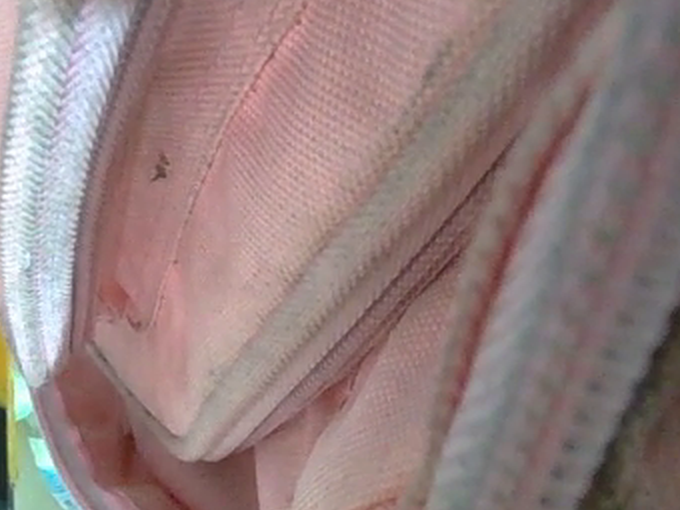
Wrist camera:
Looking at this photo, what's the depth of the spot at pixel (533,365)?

2.1 inches, roughly.

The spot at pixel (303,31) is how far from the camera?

The depth is 3.8 inches.

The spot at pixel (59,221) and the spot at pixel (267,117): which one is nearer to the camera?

It looks like the spot at pixel (267,117) is nearer.

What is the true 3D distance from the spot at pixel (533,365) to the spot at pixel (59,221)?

Somewhere around 3.7 inches.

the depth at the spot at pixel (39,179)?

The depth is 4.7 inches.

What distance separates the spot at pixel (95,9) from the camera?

Estimated at 4.0 inches.

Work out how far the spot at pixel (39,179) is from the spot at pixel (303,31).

Straight line: 1.9 inches.

